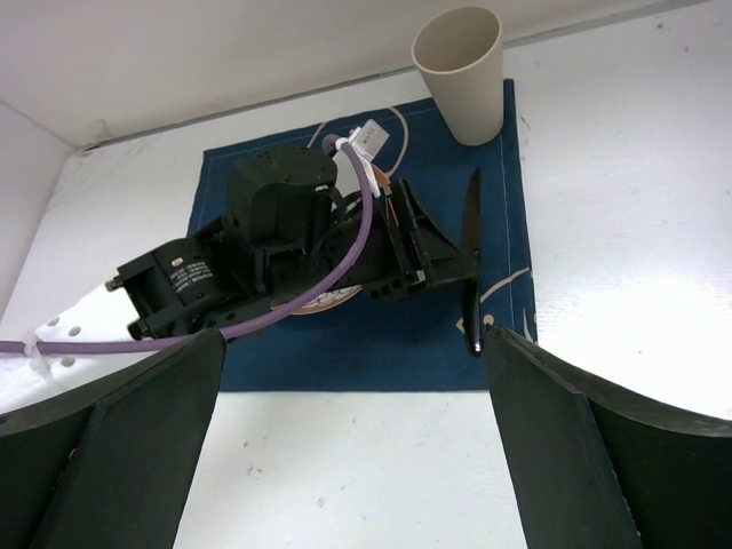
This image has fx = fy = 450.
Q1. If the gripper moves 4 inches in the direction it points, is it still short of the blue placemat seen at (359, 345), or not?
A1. Yes

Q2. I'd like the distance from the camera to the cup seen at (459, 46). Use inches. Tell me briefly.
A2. Approximately 18.2 inches.

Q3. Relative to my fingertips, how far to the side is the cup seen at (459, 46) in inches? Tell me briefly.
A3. Roughly 4.0 inches right.

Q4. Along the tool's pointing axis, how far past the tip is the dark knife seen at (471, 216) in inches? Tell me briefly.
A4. About 11.1 inches, forward only.

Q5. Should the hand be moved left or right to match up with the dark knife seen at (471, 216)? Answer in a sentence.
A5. Pretty sure it's right.

